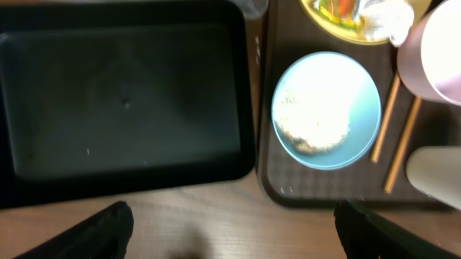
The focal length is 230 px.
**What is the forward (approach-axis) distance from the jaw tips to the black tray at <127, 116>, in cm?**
17.0

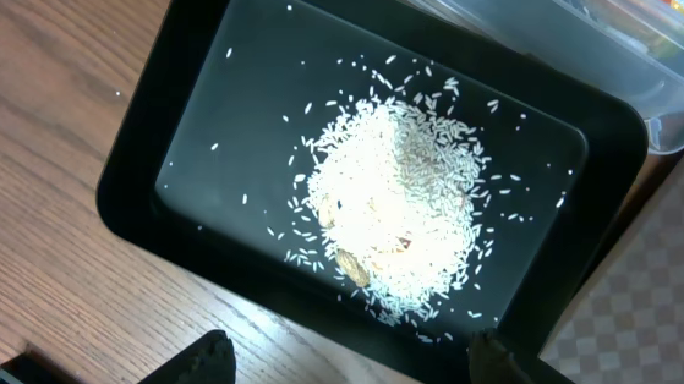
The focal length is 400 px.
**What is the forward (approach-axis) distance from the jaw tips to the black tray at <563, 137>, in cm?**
17.3

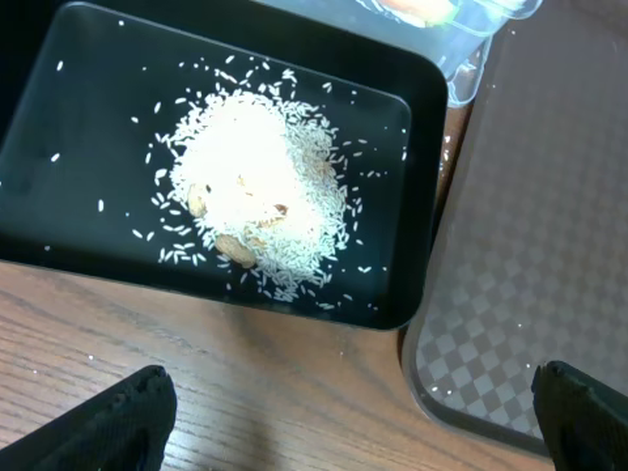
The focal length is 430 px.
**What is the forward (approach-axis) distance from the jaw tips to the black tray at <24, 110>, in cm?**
19.2

